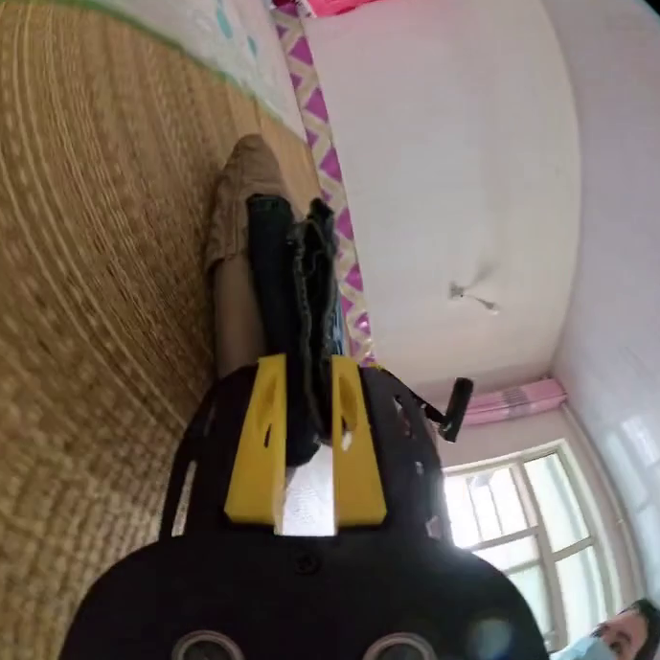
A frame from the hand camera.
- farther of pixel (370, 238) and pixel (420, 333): Pixel (420, 333).
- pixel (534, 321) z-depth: 266 cm.
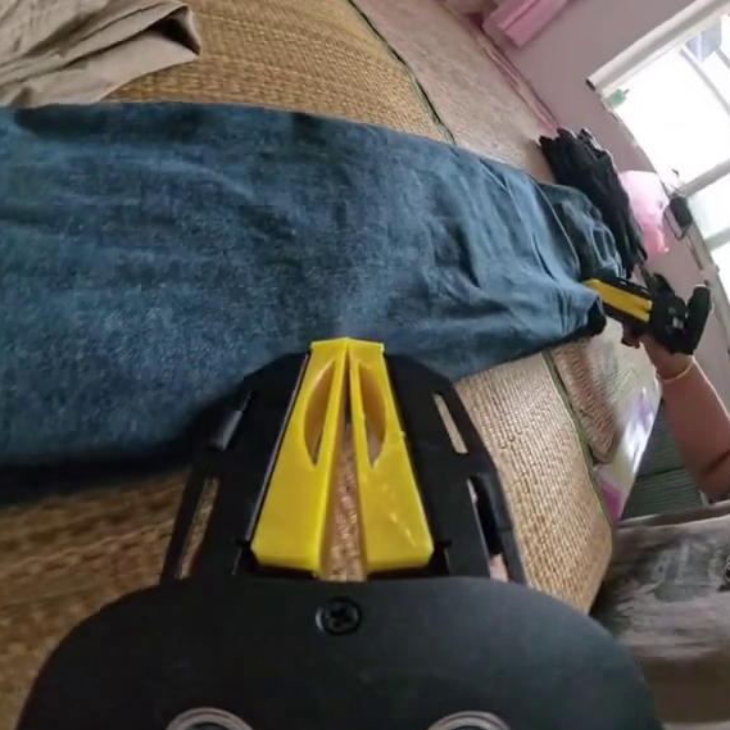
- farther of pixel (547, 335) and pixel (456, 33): Pixel (456, 33).
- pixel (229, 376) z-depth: 19 cm.
